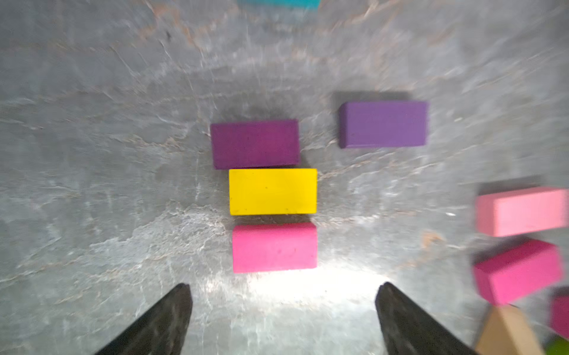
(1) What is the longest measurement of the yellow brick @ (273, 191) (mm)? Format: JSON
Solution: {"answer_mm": 60}
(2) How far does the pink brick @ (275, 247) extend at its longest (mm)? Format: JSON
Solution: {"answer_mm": 59}
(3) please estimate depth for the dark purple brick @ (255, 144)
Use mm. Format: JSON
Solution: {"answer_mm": 132}
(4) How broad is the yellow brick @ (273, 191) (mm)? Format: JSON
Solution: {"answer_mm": 29}
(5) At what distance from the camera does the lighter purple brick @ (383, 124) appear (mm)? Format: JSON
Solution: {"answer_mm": 136}
